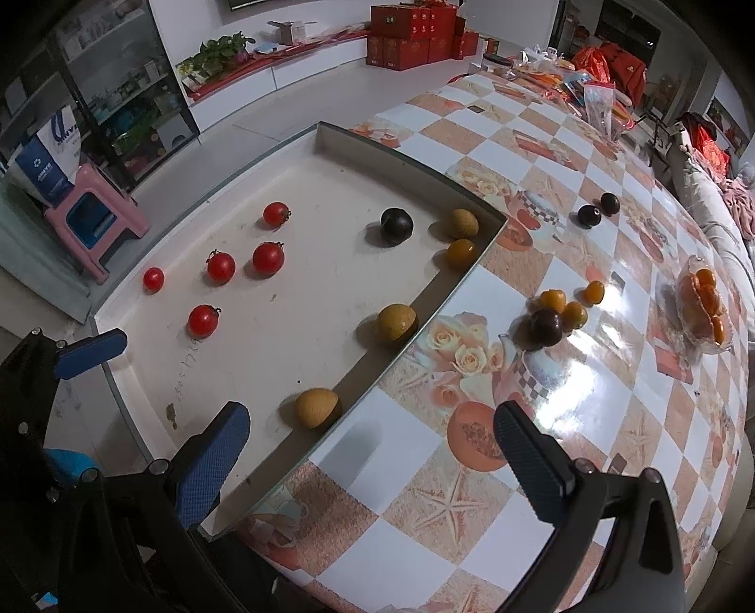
Is the width of the round yellow-brown fruit @ [315, 405] over 0.01 meters?
Options: No | Yes
Answer: Yes
Pretend the robot grabs the orange fruit @ [551, 299] and brings it to the round yellow-brown fruit @ [315, 405]. Does the gripper carry it left or right in the frame?
Options: right | left
Answer: left
quick one: in the image, would the round yellow-brown fruit @ [315, 405] go down or up to get to the orange fruit @ [551, 299]?
Options: down | up
Answer: up
